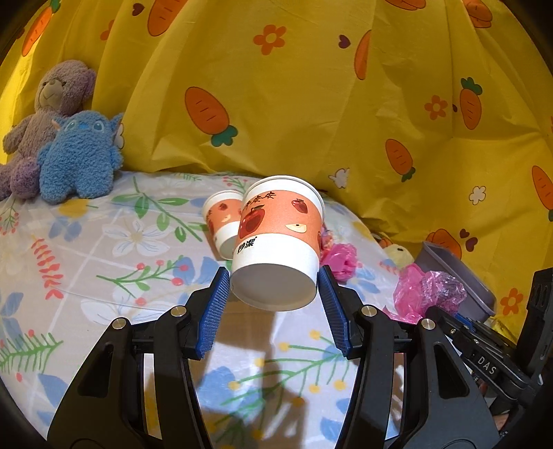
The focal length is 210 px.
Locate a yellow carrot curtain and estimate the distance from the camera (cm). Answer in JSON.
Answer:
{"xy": [311, 86], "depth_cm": 35.9}

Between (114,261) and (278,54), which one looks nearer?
(114,261)

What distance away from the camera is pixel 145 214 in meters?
0.295

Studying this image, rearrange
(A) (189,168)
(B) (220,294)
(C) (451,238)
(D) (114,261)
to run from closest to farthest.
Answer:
(B) (220,294), (D) (114,261), (A) (189,168), (C) (451,238)

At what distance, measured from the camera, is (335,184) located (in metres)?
0.500

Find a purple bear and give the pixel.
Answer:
(45, 111)

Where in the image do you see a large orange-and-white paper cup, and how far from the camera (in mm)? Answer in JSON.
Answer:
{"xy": [277, 242], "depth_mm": 112}

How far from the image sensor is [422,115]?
1.505 ft

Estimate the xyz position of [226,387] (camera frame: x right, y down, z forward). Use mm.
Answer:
(-41, 144, 135)

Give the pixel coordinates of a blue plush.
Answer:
[80, 159]

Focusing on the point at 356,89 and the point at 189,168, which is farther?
the point at 189,168

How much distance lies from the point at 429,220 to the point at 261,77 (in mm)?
668

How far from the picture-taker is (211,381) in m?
0.136

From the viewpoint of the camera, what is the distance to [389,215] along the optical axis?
649 millimetres

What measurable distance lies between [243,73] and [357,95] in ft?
0.824

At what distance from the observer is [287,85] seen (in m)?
0.372

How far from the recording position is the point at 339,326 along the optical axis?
2.90 inches

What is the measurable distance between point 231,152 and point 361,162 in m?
0.343

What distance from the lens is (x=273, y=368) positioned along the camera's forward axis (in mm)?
164

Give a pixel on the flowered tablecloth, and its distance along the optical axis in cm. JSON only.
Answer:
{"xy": [104, 259], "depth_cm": 19.7}

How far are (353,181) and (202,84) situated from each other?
44.1cm

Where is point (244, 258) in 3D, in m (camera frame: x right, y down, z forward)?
(-0.016, 0.021, 0.111)
